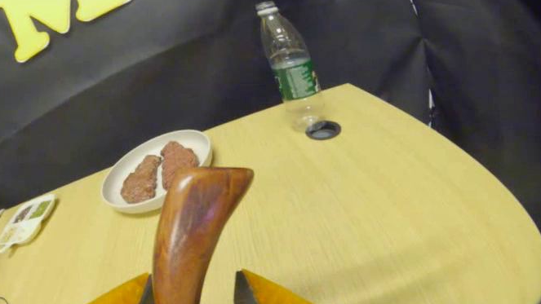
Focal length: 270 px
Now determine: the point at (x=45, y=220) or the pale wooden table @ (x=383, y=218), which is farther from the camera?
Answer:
the point at (x=45, y=220)
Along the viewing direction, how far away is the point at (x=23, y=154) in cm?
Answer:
~48.3 cm
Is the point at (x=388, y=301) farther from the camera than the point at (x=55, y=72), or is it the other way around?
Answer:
the point at (x=55, y=72)
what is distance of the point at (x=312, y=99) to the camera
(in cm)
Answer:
~38.4 cm
